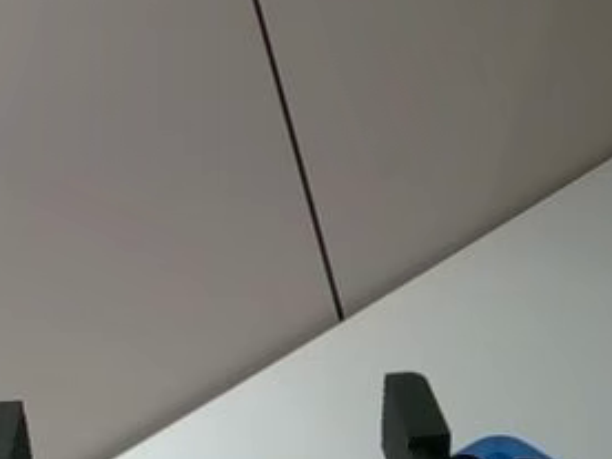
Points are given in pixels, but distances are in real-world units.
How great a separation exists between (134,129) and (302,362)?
0.630 feet

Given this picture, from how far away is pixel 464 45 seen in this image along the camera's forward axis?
2.103 ft

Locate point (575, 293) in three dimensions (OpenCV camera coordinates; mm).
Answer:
(170, 39, 599)

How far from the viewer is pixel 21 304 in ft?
1.615

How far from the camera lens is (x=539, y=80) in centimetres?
69.2

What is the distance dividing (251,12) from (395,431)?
400 mm

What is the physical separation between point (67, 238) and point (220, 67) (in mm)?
140

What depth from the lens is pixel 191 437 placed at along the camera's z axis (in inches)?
21.31

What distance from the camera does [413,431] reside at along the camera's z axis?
17.2cm

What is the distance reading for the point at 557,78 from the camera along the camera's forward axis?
0.702 m

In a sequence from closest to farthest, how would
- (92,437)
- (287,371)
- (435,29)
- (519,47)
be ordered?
(92,437) → (287,371) → (435,29) → (519,47)

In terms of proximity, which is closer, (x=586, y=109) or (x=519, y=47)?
(x=519, y=47)

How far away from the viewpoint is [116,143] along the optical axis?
503mm

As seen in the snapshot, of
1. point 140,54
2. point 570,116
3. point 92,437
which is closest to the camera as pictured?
point 140,54

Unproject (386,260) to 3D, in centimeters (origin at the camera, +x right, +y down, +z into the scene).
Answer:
(5.6, 2.1, 65.0)

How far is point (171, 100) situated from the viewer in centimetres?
51.8

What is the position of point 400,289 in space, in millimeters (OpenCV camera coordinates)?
(64, 40, 641)

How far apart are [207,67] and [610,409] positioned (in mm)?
291

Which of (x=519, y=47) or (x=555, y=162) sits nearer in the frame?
(x=519, y=47)

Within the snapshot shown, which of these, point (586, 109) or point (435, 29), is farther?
point (586, 109)

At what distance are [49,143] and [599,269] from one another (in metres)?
0.371

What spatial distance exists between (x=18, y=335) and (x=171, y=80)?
0.571 feet

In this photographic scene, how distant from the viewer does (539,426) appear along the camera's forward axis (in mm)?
500
